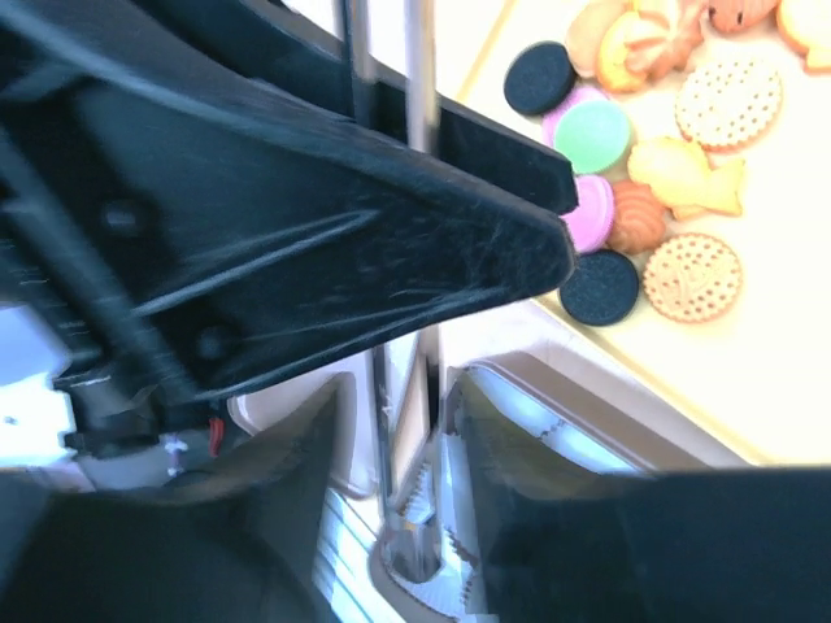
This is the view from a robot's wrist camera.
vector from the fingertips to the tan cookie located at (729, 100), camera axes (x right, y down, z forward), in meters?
(0.167, -0.131, 0.114)

